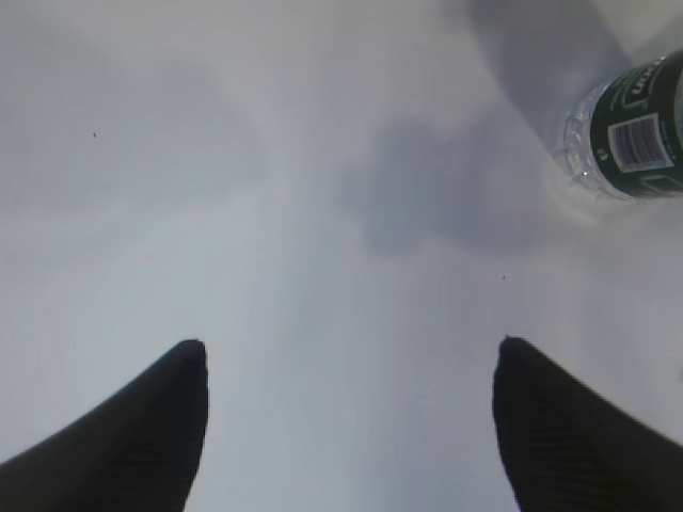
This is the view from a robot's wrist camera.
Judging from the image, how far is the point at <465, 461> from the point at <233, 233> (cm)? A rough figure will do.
16 centimeters

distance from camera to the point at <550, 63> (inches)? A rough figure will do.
10 inches

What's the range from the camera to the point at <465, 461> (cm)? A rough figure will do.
27 centimeters

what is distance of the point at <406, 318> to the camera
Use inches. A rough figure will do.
10 inches

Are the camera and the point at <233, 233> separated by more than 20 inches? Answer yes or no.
no

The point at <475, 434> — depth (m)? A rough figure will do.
0.27 meters

